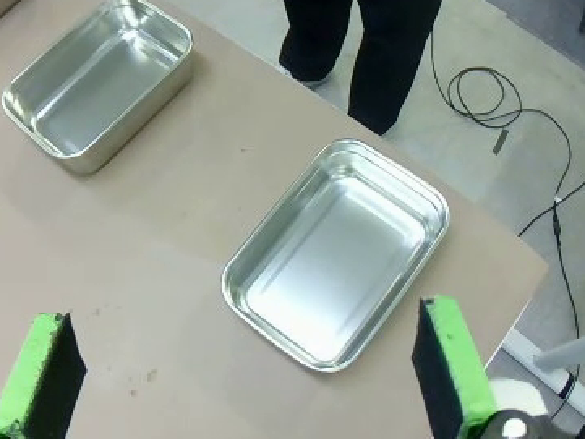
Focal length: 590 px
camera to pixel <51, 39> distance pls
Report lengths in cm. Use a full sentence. The z-distance from the camera to pixel <51, 39> is 62.1 cm.
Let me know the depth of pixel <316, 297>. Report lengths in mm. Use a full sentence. From the lens, pixel <316, 297> is about 518 mm away.
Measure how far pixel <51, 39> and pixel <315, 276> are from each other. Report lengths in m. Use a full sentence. As the crow flies, pixel <51, 39> to pixel <315, 276> is 0.409 m.
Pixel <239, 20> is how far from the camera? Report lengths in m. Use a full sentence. The distance from the camera to pixel <239, 20> is 1.741 m.
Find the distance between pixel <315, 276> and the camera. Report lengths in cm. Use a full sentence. Seen from the camera, pixel <315, 276> lies at a depth of 52.5 cm.
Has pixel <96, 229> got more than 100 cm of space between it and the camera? no
